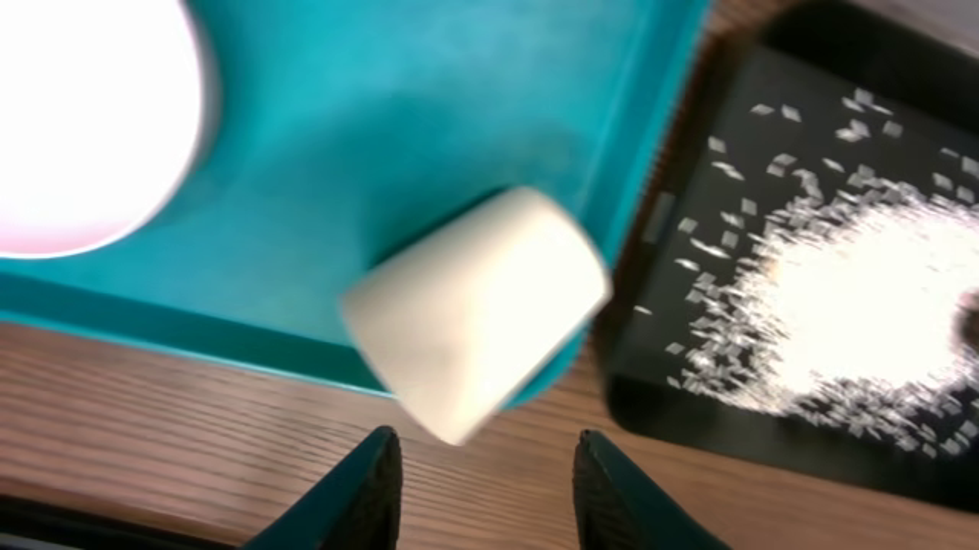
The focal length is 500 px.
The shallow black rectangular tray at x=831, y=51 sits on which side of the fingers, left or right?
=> right
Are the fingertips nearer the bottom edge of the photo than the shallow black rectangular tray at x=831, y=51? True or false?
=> true
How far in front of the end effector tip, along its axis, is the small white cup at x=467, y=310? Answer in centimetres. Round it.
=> 8 centimetres
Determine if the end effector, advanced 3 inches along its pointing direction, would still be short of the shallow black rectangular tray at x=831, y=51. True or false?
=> true
